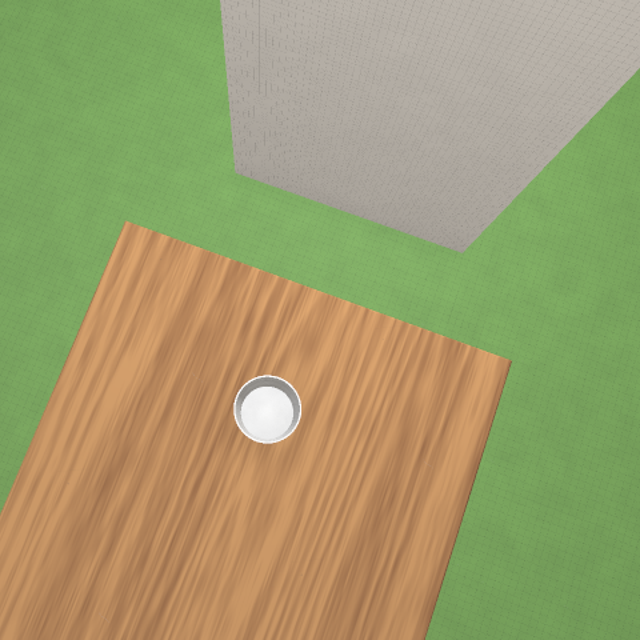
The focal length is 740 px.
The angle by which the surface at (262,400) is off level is 0°.
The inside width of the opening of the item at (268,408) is 71 millimetres.
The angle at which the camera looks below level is 78°.
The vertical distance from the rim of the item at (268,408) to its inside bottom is 58 millimetres.
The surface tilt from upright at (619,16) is 0°.
